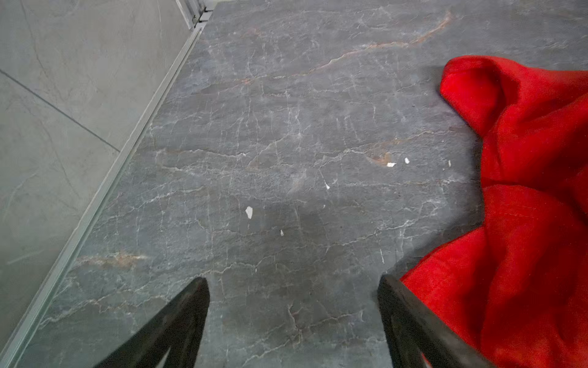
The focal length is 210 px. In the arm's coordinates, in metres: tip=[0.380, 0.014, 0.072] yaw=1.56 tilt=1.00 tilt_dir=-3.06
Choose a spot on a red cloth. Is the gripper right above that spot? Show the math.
Red cloth: pixel (503, 282)
Where the gripper would land: (304, 296)
Gap right in the picture: about 0.117 m
Gap up in the picture: about 0.005 m
Picture right, in the arm's axes = (cos(yaw), sin(yaw)) = (cos(1.56), sin(1.56)) = (0.011, 1.000)
Picture up, in the arm's axes = (-sin(yaw), cos(yaw)) = (-1.000, 0.011)
Move = gap right * picture right + gap up * picture up = 0.117 * (0.011, 1.000) + 0.005 * (-1.000, 0.011) = (-0.004, 0.117) m
Goal = tip + move = (0.380, 0.014) + (-0.004, 0.117) = (0.376, 0.131) m
Distance to move = sqrt((-0.004)^2 + 0.117^2) = 0.117 m
Lined up (within 0.02 m)? 0.117 >= 0.02, so no
